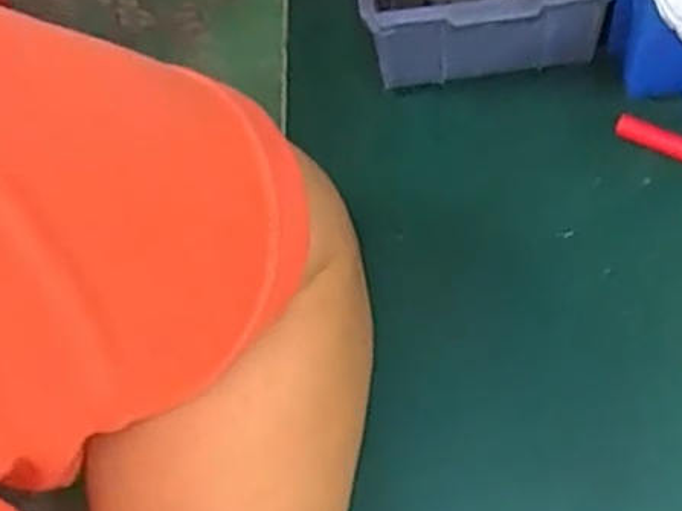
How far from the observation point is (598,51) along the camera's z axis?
36.4 cm

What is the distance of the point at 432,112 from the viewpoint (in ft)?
1.258

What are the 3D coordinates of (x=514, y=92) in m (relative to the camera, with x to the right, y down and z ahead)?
(0.074, -0.070, 0.378)

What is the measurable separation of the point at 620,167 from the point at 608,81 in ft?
0.125

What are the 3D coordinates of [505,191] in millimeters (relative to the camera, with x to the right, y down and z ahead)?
(67, -26, 358)

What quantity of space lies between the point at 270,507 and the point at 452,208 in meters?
0.147

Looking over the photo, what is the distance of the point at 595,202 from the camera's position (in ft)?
1.154

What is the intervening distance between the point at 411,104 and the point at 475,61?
0.034 metres

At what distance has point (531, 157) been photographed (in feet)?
1.188

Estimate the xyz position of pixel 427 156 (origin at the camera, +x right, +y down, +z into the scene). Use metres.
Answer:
(0.037, -0.041, 0.375)

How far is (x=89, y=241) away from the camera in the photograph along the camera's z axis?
7.89 inches

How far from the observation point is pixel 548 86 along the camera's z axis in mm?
373

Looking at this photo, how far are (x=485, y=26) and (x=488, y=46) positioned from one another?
0.059ft

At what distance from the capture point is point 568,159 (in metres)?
0.358

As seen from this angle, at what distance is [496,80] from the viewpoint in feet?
1.253

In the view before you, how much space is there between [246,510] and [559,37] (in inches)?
8.54

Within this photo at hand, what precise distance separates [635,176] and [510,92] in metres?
0.065

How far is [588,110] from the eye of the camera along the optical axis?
36.3 centimetres
